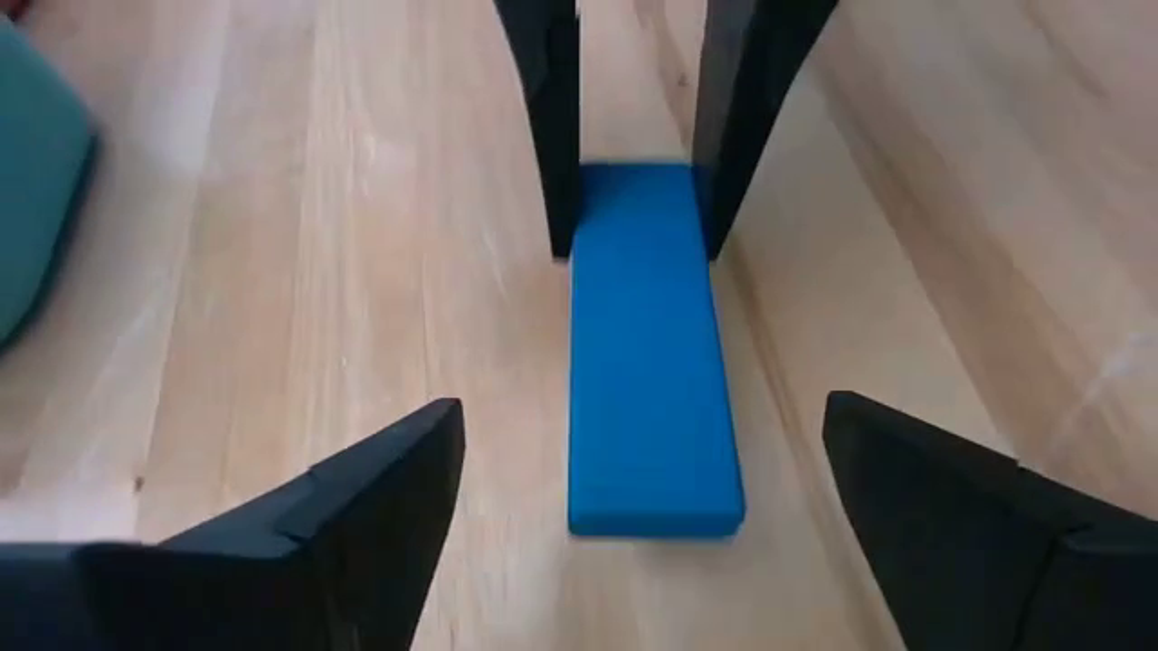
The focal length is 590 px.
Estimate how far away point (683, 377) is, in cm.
10.8
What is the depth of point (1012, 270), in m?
0.151
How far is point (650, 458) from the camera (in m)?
0.100
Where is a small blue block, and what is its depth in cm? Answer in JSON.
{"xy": [654, 472], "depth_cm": 9.9}
